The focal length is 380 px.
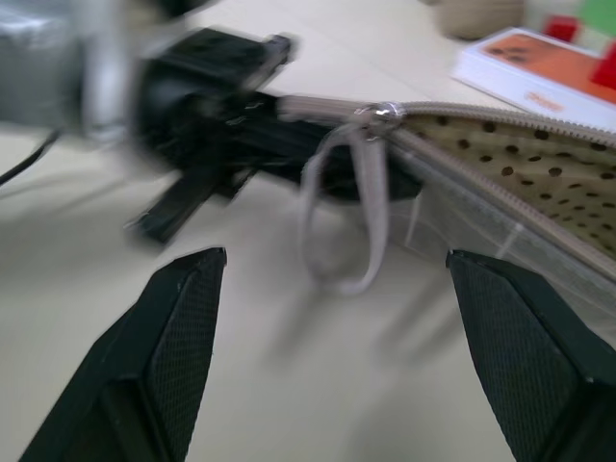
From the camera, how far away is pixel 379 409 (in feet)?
0.505

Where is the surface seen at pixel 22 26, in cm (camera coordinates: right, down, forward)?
(-8.7, -6.4, 11.7)

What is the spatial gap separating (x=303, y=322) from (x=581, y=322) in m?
0.133

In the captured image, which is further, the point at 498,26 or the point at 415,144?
the point at 498,26

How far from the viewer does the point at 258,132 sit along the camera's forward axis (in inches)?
5.82

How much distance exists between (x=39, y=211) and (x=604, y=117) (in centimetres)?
40.6

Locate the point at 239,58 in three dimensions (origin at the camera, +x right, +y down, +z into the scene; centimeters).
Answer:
(-2.5, -6.8, 14.8)

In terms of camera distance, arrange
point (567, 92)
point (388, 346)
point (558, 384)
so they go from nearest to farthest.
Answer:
point (558, 384) → point (388, 346) → point (567, 92)

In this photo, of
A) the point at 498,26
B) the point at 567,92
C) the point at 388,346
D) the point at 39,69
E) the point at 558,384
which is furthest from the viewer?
the point at 498,26

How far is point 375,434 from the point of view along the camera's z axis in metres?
0.144

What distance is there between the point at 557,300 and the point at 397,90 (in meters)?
0.321

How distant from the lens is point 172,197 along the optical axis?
5.29 inches

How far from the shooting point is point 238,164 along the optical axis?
156mm

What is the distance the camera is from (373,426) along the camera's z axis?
147mm

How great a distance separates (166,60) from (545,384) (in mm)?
146

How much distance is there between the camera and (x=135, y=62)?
135 mm

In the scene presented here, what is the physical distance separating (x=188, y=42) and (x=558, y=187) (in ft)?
0.494

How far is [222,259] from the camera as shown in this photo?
0.101 m

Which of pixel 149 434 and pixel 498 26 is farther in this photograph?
pixel 498 26

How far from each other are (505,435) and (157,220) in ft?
0.369

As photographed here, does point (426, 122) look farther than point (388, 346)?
No

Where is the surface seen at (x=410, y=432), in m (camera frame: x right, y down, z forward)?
(0.041, 0.076, 0.142)

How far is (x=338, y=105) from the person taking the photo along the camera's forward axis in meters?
0.132
